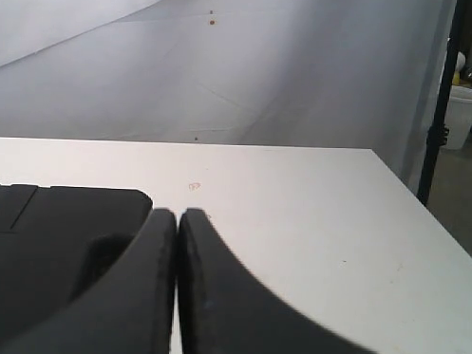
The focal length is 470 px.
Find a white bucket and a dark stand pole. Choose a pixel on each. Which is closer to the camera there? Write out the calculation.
White bucket: pixel (462, 102), depth ~ 239.5 cm
Dark stand pole: pixel (439, 131), depth ~ 94.5 cm
Compare the depths: 94.5 < 239.5
Closer to the camera: dark stand pole
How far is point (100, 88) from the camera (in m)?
0.970
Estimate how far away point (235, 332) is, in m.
0.062
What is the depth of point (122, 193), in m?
0.459
